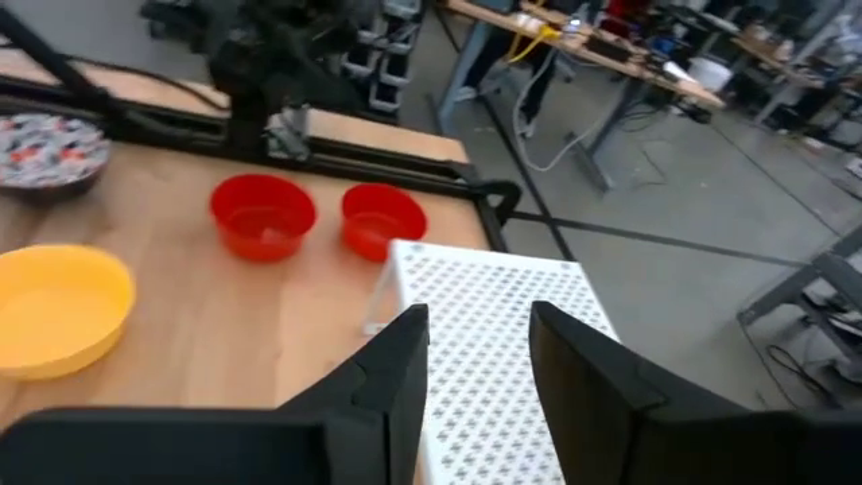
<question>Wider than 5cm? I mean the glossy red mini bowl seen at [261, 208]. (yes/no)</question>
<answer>Yes.</answer>
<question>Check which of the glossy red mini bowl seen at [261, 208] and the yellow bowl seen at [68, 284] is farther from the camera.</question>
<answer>glossy red mini bowl</answer>
